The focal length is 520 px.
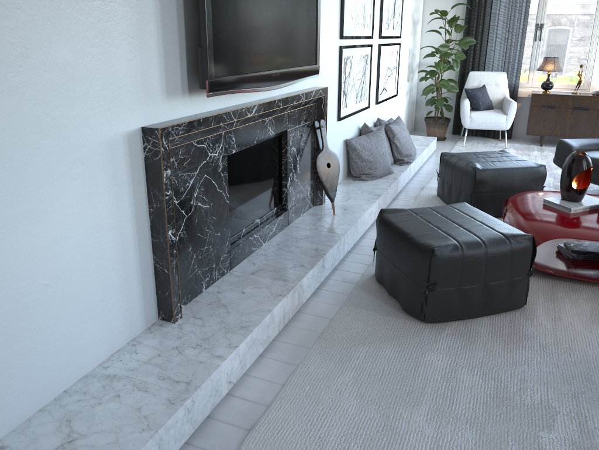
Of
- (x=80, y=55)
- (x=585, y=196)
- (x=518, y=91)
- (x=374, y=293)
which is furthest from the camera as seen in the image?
(x=518, y=91)

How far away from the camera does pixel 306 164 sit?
3.21 metres

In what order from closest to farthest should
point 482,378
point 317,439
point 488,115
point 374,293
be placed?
point 317,439
point 482,378
point 374,293
point 488,115

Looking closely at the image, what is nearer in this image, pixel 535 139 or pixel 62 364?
pixel 62 364

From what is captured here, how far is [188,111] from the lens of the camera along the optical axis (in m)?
2.07

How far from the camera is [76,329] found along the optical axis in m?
1.66

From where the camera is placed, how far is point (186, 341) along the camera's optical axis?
1911 mm

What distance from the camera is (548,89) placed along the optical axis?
592 centimetres

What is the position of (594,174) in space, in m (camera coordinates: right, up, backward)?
(2.22, 0.22, -3.91)

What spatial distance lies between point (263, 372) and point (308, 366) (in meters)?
0.18

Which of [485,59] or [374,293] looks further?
[485,59]

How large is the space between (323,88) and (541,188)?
5.76 ft

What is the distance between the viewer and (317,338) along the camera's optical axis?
221 cm

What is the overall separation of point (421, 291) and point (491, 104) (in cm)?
446

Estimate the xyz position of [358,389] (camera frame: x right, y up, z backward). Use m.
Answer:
(0.21, -0.68, -1.89)

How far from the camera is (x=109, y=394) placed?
1.63 metres

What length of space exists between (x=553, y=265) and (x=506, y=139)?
133 inches

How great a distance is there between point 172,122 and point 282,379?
3.41 ft

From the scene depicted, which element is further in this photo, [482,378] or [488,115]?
[488,115]

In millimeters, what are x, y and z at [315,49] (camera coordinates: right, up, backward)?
(90, 861, -2891)

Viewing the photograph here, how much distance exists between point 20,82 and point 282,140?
1683 mm

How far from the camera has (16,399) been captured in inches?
58.2

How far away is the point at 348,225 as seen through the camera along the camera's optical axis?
10.1 ft
